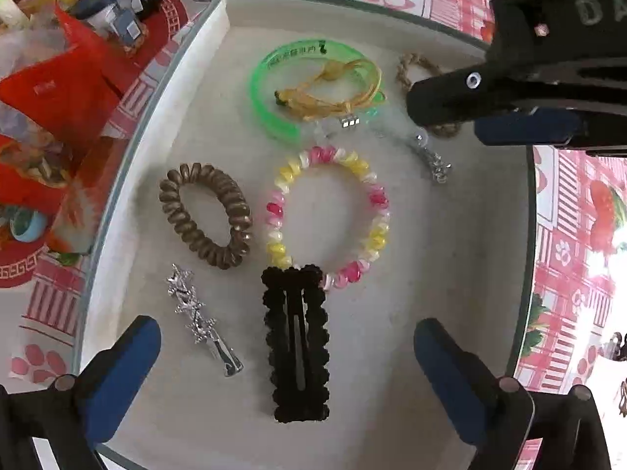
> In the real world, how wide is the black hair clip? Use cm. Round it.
3 cm.
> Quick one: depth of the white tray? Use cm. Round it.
13 cm.
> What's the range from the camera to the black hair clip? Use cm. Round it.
14 cm.
